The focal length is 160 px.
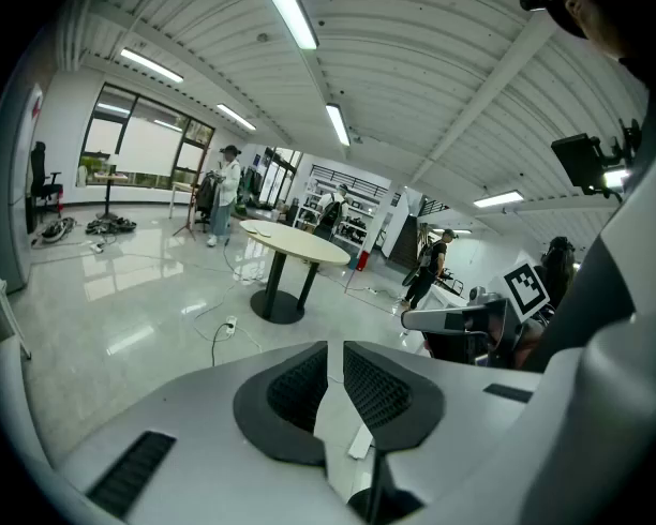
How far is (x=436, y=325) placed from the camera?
0.162m

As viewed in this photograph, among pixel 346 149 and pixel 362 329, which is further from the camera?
pixel 346 149

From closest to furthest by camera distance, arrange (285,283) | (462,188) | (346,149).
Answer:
(285,283), (462,188), (346,149)

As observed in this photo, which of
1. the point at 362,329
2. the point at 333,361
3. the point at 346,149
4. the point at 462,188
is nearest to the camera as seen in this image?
the point at 333,361

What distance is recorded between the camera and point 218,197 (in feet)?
7.444

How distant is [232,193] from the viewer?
222.3 cm

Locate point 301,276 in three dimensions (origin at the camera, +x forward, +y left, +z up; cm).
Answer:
(251.3, 41.2, -22.7)

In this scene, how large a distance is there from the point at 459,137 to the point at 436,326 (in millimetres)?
2955

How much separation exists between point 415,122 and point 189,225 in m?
3.881

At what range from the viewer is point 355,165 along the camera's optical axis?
13.843 feet

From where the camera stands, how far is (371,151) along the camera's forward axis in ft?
11.264

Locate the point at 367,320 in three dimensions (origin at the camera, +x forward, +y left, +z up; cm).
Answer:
(196.8, -49.7, -75.1)

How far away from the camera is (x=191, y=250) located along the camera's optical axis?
1.915 m

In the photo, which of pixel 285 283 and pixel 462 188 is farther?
pixel 462 188

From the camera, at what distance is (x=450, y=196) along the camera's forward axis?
11.859ft

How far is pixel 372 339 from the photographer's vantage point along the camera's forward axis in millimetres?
1639

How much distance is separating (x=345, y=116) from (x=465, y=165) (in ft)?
7.759

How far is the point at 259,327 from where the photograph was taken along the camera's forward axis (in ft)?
4.131

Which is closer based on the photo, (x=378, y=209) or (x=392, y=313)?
(x=392, y=313)

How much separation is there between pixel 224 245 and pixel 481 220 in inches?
248.79

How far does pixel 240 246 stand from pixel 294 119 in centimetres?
312.7

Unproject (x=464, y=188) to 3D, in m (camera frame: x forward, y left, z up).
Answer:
(2.823, -3.111, 1.725)

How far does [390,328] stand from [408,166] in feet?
12.058
